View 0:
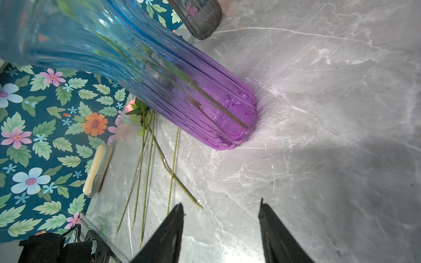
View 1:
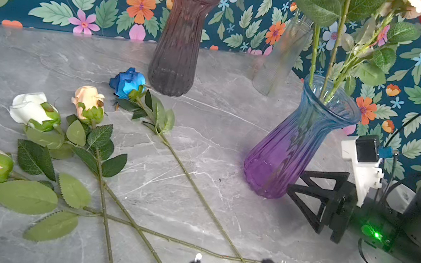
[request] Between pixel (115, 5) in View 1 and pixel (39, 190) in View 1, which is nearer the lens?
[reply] pixel (39, 190) in View 1
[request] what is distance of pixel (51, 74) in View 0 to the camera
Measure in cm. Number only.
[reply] 61.6
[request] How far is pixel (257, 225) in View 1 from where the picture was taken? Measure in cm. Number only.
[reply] 42.2
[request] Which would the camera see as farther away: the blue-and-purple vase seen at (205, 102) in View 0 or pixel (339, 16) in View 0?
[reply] pixel (339, 16) in View 0
